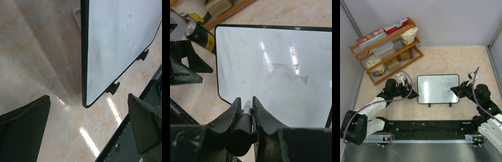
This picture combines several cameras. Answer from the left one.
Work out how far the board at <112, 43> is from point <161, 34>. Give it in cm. Around 41.9 cm
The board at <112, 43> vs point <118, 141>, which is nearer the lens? The board at <112, 43>
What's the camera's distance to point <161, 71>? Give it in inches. Around 18.0 in
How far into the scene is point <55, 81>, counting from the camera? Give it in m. Around 0.210 m
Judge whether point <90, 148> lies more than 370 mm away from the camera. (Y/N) N
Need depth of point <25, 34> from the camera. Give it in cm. Around 18.5 cm
